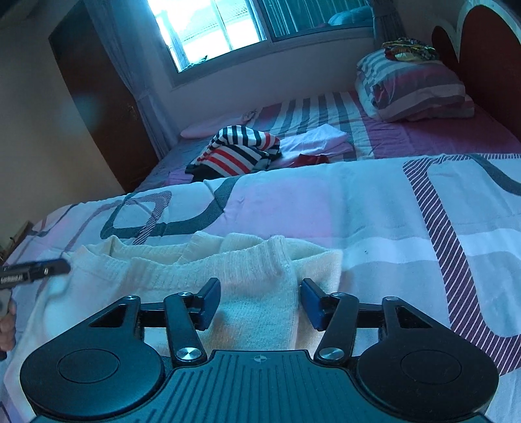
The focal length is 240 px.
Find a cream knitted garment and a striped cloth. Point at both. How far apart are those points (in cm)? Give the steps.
Cream knitted garment: pixel (257, 315), depth ≈ 13.0 cm
Striped cloth: pixel (239, 150), depth ≈ 75.1 cm
Offset across the image ≈ 29.5 cm
Depth offset = 75.1 - 13.0 = 62.1 cm
Straight-line distance = √(offset across the image² + depth offset²) = √(29.5² + 62.1²) = 68.8 cm
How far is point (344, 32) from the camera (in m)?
1.153
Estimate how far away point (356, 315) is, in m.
0.077
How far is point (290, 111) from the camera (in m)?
1.354
